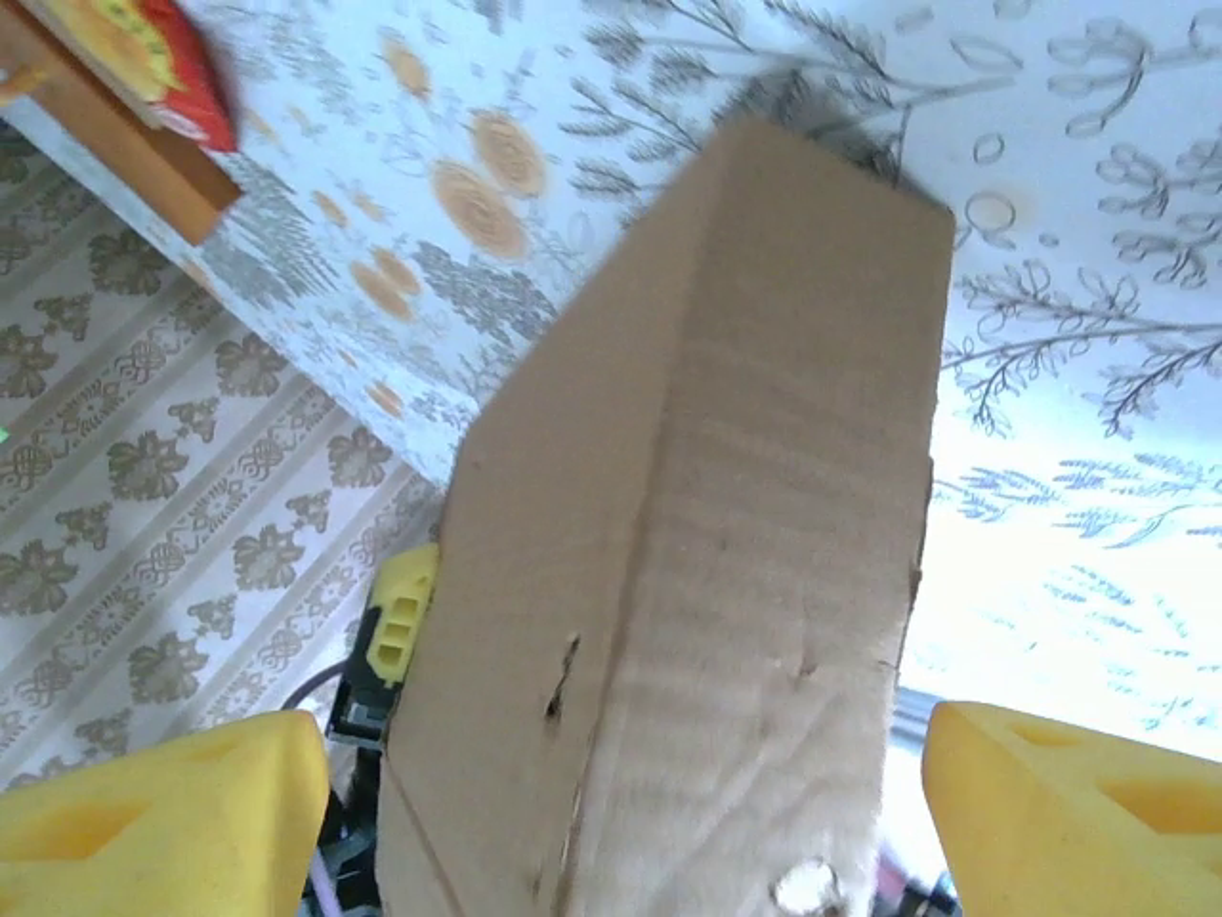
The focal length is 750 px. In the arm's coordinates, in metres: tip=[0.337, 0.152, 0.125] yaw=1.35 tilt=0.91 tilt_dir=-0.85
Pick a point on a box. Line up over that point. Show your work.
Box: at (638, 726)
Going straight down, the gripper lands at: (1010, 176)
Offset right in the picture ≈ -0.001 m
Offset up in the picture ≈ -0.014 m
Picture right, in the arm's axes = (cos(yaw), sin(yaw)) = (cos(1.35), sin(1.35)) = (0.219, 0.976)
Picture up, in the arm's axes = (-sin(yaw), cos(yaw)) = (-0.976, 0.219)
Move = offset right × picture right + offset up × picture up = -0.001 × (0.219, 0.976) + (-0.014) × (-0.976, 0.219) = (0.013, -0.004) m
Target = tip + move = (0.337, 0.152) + (0.013, -0.004) = (0.350, 0.148) m
Distance to move = √(0.013² + (-0.004)²) = 0.014 m
Lined up to begin with (within 0.02 m)? 0.014 < 0.02, so yes
